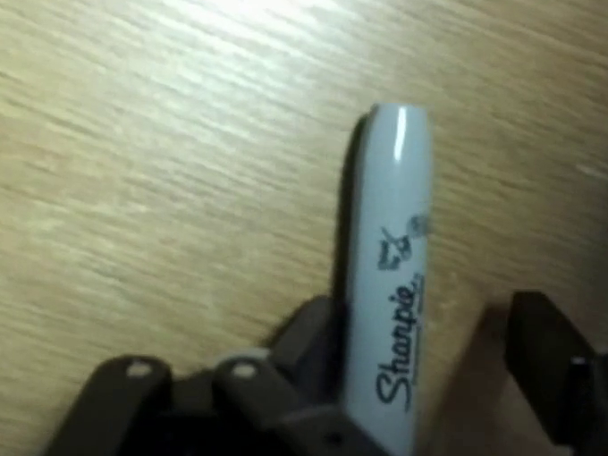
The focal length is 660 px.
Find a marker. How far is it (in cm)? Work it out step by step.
Pixel: (385, 277)
Edges: (345, 280), (424, 285)
Size in the image = √((424 - 345)² + (285 - 280)²) = 79 px
Physical size ≈ 1.9 cm
Distance from the camera = focal length × physical size / size in the image = 660 × 1.9 / 79 = 15.9 cm
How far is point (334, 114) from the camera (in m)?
0.171
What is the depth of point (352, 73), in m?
0.171
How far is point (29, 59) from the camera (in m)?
0.154
